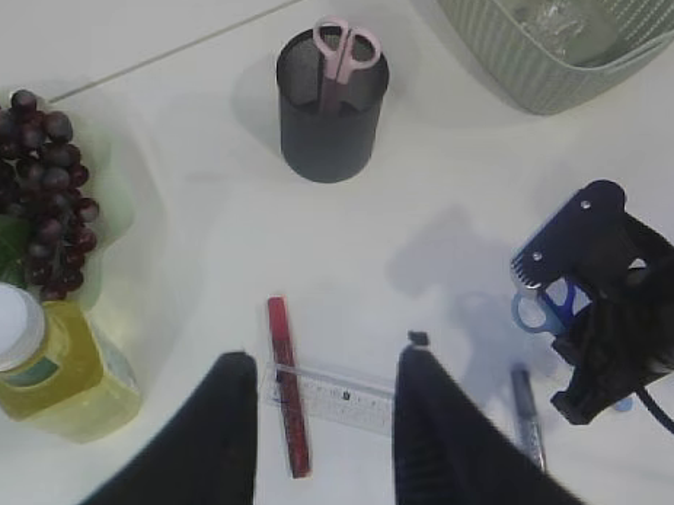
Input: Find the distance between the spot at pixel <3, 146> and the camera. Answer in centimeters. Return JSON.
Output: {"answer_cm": 51.0}
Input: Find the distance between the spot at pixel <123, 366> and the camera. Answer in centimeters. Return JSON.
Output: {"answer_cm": 49.4}
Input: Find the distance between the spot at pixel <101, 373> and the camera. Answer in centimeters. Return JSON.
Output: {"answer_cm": 41.1}
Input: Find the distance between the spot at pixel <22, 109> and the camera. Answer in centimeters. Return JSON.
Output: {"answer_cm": 52.1}
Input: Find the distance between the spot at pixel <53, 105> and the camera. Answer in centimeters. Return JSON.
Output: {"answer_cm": 61.3}
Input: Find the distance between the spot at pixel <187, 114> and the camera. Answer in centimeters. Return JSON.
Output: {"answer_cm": 61.7}
